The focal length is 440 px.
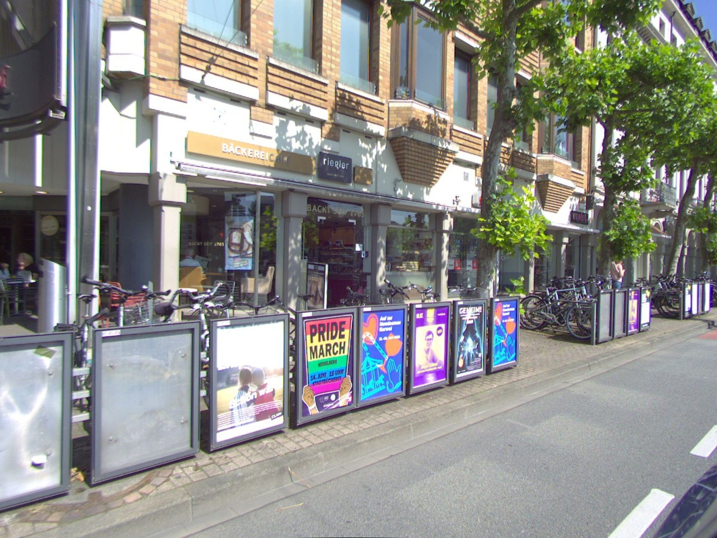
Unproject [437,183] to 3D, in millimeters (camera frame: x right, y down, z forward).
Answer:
(2117, -2225, 12023)

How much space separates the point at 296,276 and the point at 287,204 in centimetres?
141

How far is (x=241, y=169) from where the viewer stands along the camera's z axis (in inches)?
327

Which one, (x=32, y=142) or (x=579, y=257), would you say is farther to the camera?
(x=579, y=257)

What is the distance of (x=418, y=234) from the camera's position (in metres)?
13.0

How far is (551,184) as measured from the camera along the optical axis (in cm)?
1558

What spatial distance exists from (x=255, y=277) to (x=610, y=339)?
6.91m

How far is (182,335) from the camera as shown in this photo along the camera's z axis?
295 inches

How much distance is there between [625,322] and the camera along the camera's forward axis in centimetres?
907

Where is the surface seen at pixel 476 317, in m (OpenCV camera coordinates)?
(1.46, 0.57, 5.54)

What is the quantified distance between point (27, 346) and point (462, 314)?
6045mm

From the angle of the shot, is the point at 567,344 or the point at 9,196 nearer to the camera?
the point at 567,344

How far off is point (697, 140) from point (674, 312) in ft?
17.9

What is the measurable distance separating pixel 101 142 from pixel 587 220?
695 inches

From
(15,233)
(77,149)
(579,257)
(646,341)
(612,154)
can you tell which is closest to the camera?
(77,149)

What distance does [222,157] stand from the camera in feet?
26.3

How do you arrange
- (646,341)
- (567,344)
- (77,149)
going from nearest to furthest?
(77,149) → (567,344) → (646,341)

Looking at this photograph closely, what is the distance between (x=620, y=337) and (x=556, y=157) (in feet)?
28.4

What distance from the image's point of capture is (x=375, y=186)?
10.6 meters

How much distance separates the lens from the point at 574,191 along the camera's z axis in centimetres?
1782

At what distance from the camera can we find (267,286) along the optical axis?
9.03 meters

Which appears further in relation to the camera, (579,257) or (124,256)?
(579,257)

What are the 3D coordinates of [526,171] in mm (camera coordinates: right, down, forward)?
(5638, -3175, 14995)
